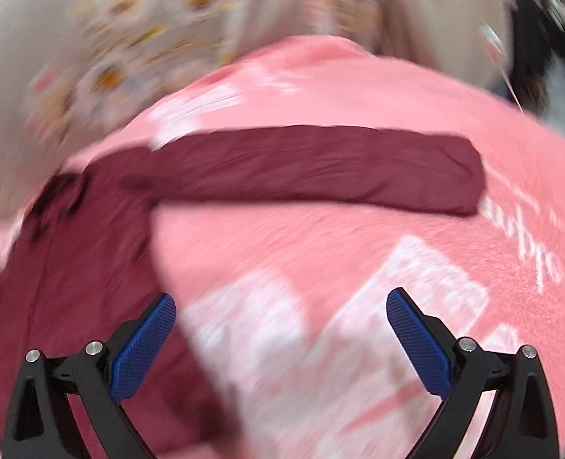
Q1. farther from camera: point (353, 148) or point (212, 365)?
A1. Point (353, 148)

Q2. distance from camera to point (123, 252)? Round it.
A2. Approx. 10 inches

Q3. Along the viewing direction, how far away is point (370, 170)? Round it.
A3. Approx. 9 inches

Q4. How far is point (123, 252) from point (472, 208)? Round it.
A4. Approx. 14 inches

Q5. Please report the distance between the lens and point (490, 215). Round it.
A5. Approx. 7 inches

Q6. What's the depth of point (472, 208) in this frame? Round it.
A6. Approx. 7 inches

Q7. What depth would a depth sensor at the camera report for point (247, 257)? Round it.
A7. Approx. 9 inches

